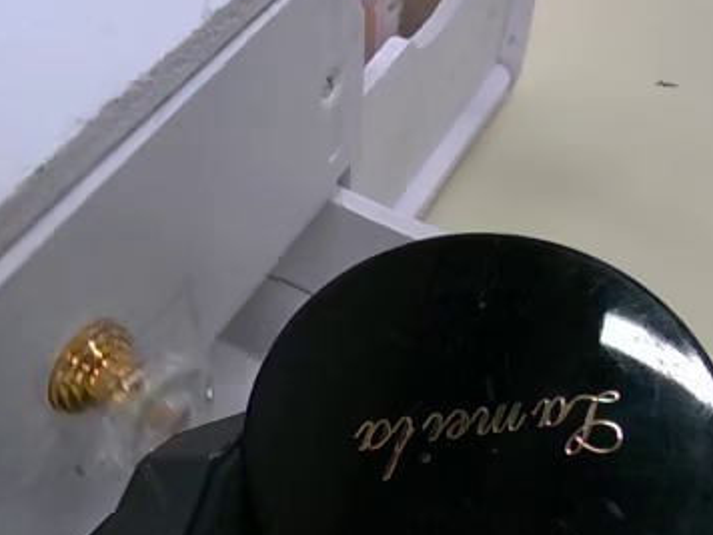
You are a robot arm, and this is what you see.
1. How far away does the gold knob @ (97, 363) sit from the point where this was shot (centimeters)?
Estimated at 10.7 centimeters.
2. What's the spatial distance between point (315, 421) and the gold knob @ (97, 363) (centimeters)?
Straight line: 4.2 centimeters.
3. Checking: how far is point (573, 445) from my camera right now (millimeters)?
Roughly 73 millimeters.
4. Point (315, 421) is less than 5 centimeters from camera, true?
no
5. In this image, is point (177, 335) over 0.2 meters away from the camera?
no
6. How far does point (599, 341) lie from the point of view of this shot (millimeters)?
It's 80 millimeters away.
